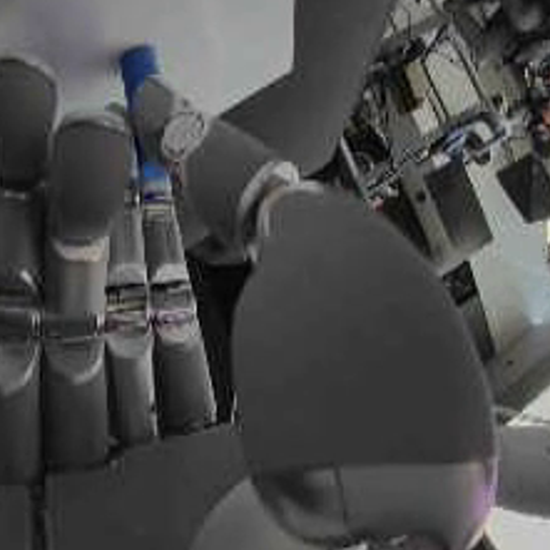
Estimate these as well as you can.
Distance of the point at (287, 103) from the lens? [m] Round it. about 0.28 metres
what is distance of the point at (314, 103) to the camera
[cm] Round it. about 32 centimetres
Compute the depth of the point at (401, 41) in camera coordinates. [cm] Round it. about 110 centimetres
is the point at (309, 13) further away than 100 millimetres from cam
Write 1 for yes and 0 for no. 1
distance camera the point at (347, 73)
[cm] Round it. about 29 centimetres
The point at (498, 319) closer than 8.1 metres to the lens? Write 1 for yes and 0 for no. 1
